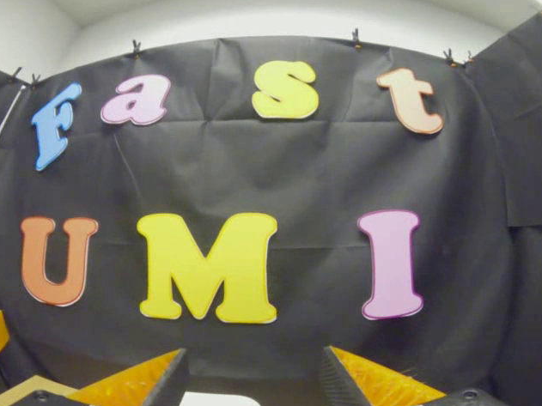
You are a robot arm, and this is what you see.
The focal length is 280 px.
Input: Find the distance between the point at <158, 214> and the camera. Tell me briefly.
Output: Around 62.3 centimetres.
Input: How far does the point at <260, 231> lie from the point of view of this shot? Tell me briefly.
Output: 61.7 centimetres.
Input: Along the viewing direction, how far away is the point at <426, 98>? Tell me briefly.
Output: Around 69.6 centimetres.
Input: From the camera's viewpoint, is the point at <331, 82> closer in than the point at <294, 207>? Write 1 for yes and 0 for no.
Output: 0
